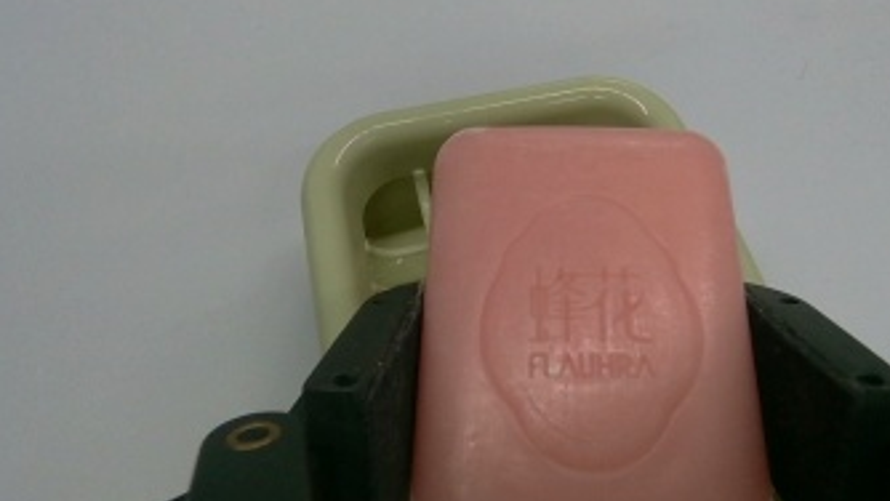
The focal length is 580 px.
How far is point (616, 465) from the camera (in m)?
0.074
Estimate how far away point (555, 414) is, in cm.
7.6
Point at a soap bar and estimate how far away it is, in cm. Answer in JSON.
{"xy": [592, 486], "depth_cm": 7.3}
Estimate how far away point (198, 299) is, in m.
0.138
